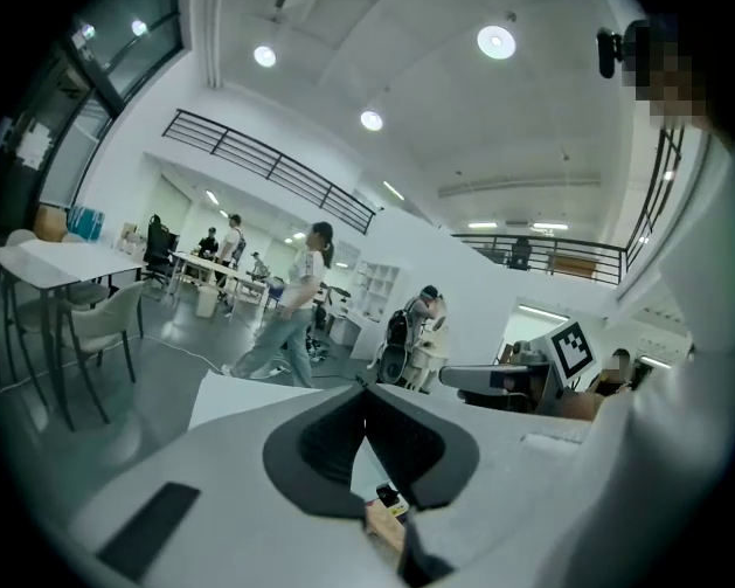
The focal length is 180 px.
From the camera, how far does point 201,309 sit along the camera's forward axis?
2.009m

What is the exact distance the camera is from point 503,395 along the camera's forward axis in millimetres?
148

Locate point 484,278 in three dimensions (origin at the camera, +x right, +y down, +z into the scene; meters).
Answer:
(1.809, -0.239, 2.463)

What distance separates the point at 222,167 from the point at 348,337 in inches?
173.44

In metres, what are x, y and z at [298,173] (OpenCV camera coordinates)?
(-1.588, -2.803, 3.506)

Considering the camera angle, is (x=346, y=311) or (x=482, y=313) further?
(x=346, y=311)

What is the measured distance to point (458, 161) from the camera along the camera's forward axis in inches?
142.19

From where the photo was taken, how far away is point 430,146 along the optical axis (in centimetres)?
350.2

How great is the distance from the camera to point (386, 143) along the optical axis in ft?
12.309

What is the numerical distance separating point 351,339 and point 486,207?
17.557 ft

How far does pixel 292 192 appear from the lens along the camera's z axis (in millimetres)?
3541

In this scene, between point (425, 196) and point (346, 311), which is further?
point (425, 196)

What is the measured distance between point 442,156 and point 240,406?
5.482 m

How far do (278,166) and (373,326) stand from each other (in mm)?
4044

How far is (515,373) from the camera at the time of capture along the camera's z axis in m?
0.148

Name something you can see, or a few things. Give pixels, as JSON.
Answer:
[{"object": "handle", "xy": [387, 528]}]

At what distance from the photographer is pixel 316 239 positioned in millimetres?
1384

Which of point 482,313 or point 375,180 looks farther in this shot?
point 375,180
